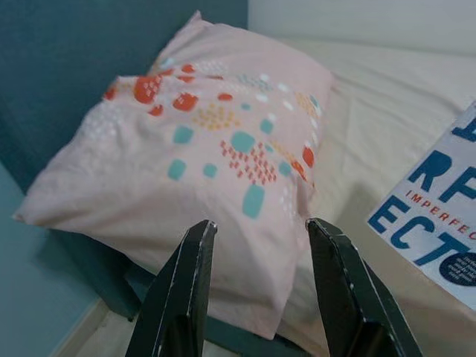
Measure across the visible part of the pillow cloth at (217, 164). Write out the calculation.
Actual size ~ 30.4 cm
Endpoints: (98, 105), (307, 209)
Size in pixels = sqrt((307 - 98)**2 + (209 - 105)**2) = 233 px
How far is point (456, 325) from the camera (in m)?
0.32
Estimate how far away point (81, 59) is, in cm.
44.6
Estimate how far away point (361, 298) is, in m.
0.07
